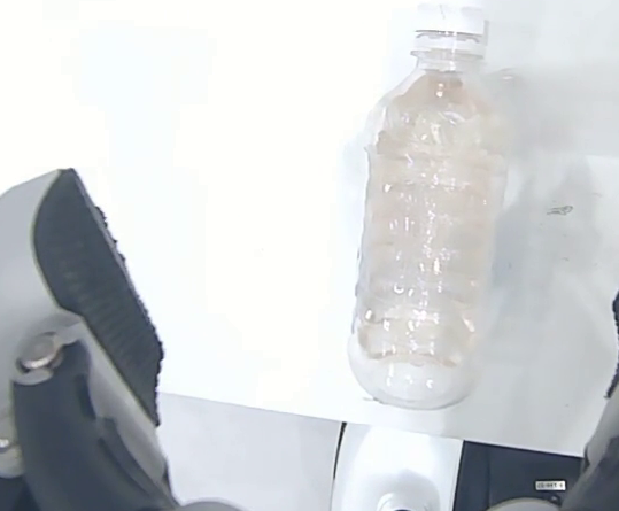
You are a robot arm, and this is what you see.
**Question:** How far away does point (272, 508) sit from the point where this was shot?
**Answer:** 116.7 cm

**Question:** If I drew a straight line from the plastic bottle seen at (430, 199) to point (272, 508), how long would it be?
**Answer:** 108.8 cm

**Question:** Which sits in front relative to the camera, point (291, 479) or the plastic bottle seen at (430, 199)?
**Answer:** the plastic bottle seen at (430, 199)

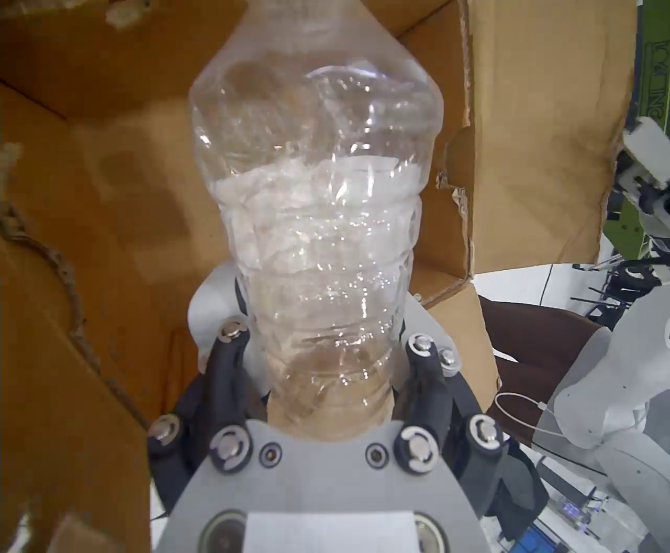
**Question:** How far away does the bottle seen at (319, 208) sit from the point where this was shot?
**Answer:** 7.4 cm

**Question:** If I drew a straight line from point (157, 444) to point (527, 45), how long would it be?
**Answer:** 31.7 cm

**Question:** Which sits in front relative to the camera, point (527, 45) or point (242, 418)?
**Answer:** point (242, 418)

